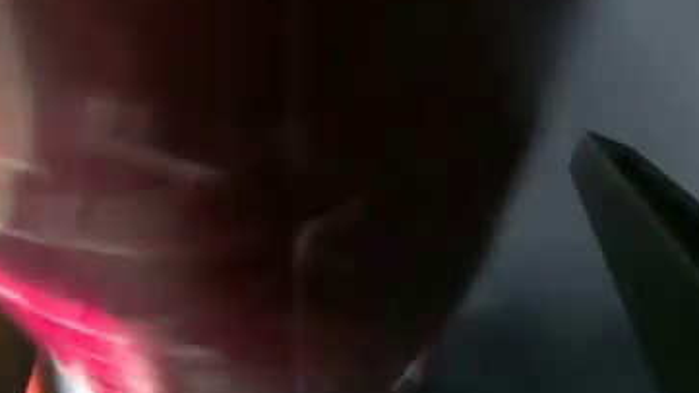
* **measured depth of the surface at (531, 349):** 20.7 centimetres
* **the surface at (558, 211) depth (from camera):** 23.4 centimetres
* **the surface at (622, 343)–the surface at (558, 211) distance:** 4.9 centimetres
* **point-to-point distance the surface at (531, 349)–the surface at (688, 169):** 9.7 centimetres
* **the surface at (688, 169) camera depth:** 24.6 centimetres
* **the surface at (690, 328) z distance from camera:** 9.3 centimetres
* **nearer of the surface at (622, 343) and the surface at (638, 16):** The surface at (622, 343)
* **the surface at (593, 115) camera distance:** 25.7 centimetres
